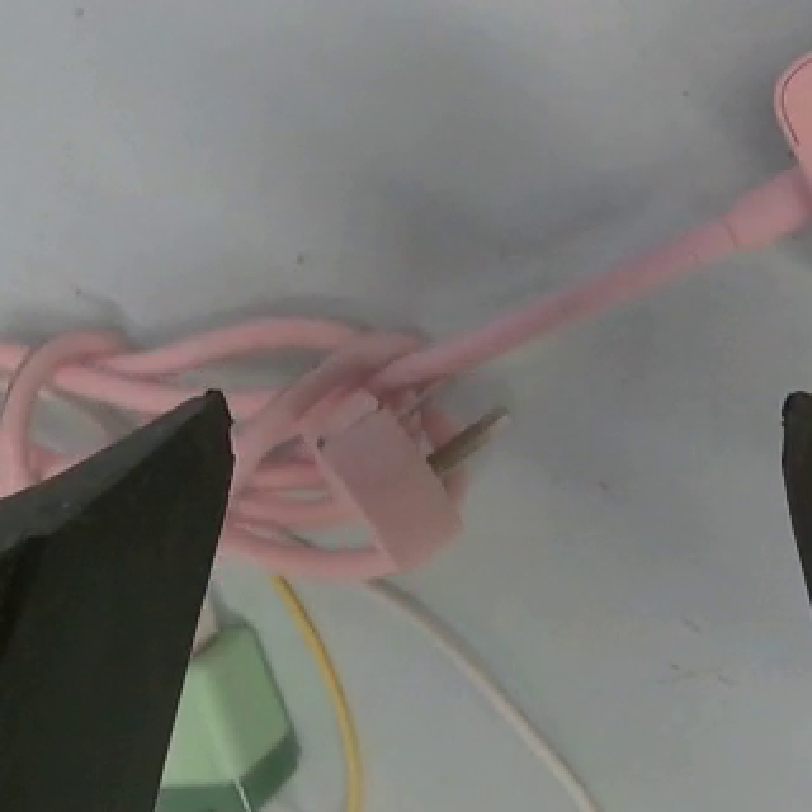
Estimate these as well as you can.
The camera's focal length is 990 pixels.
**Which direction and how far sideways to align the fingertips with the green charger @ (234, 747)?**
72 millimetres to the left

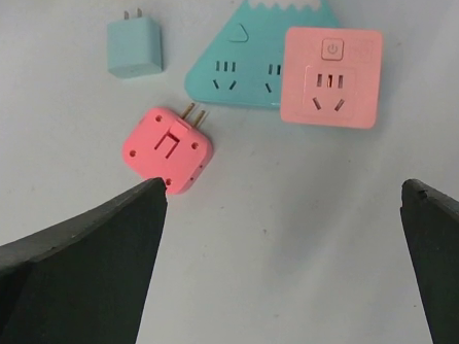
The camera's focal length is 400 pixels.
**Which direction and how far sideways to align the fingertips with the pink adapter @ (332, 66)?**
30 millimetres to the right

